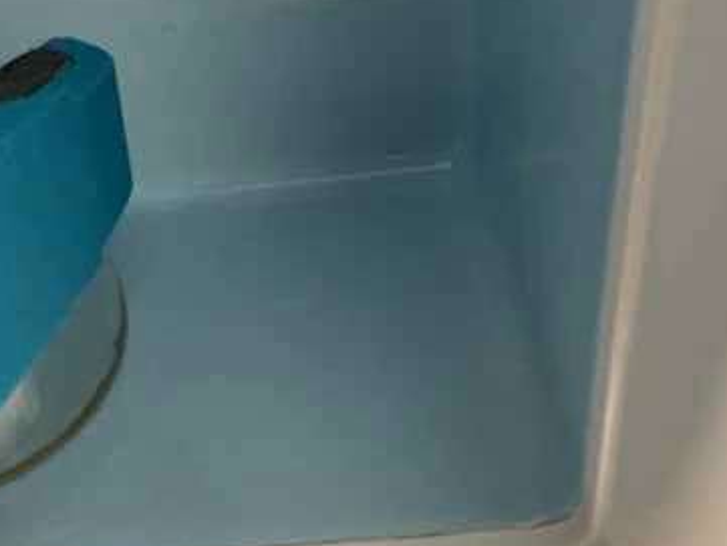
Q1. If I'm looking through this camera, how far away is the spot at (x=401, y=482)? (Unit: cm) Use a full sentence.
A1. The camera is separated from the spot at (x=401, y=482) by 18.1 cm.

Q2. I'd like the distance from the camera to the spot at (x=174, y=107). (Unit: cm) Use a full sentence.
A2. From where the picture was taken, the spot at (x=174, y=107) is about 24.0 cm away.

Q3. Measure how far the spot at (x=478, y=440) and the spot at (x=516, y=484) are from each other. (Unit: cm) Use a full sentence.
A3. Going straight from the spot at (x=478, y=440) to the spot at (x=516, y=484) covers 1.3 cm.

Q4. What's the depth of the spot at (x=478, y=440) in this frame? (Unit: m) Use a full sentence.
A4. In this image, the depth of the spot at (x=478, y=440) is roughly 0.186 m.

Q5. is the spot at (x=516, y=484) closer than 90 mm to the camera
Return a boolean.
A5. False

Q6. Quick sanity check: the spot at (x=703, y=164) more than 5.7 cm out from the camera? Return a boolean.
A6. True

